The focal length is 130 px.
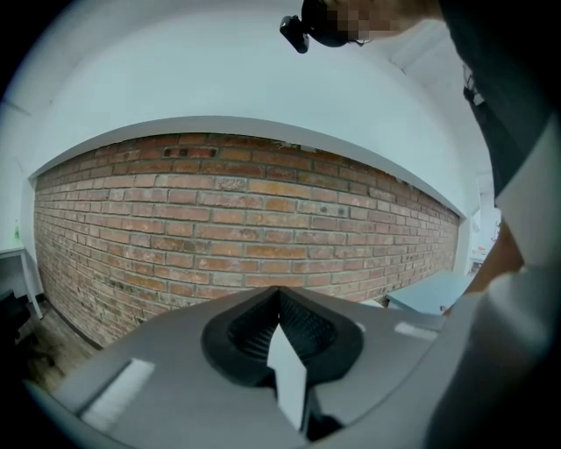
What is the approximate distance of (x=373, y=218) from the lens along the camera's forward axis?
22.52 inches

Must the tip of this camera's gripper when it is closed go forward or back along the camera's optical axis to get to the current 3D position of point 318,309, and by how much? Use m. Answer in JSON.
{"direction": "back", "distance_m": 0.044}

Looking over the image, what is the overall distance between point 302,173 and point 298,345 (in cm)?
51.1

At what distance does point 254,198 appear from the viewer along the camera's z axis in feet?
1.513

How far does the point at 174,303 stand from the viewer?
0.403 meters

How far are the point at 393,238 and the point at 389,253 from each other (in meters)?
0.086

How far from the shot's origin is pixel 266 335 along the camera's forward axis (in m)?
0.084

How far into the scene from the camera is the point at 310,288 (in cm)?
51.2

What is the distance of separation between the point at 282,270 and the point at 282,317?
1.323 feet

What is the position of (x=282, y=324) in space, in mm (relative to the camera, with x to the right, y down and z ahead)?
(3, 86, 97)

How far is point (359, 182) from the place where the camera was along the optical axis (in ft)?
1.802

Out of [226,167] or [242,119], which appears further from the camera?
[226,167]

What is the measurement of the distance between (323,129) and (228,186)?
0.372 m

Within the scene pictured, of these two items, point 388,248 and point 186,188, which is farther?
point 388,248

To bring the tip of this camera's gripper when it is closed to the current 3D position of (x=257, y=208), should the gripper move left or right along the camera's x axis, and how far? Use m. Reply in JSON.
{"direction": "left", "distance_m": 0.088}

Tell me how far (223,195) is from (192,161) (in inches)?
7.18

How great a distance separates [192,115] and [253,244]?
46.0 cm

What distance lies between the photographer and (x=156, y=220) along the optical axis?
390 millimetres

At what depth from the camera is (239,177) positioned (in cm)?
44.9

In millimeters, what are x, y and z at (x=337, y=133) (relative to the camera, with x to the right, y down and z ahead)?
(187, -294, 365)

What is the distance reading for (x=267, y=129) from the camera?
1.198 ft

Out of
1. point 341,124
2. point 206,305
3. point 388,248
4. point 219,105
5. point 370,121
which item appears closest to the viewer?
point 206,305

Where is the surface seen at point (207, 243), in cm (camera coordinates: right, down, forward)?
(-25.6, 7.0, 43.1)

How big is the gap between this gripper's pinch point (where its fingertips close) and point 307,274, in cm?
43.7

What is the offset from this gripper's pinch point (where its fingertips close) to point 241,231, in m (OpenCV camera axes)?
(-0.142, -0.027, 0.345)

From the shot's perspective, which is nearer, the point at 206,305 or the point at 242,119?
the point at 206,305

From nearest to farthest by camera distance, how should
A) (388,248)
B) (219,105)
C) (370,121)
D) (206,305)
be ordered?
1. (206,305)
2. (219,105)
3. (370,121)
4. (388,248)
